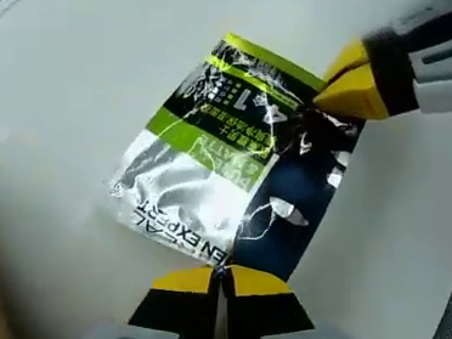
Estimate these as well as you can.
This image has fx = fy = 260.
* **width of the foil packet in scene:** 7.2 cm
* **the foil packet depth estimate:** 13.4 cm
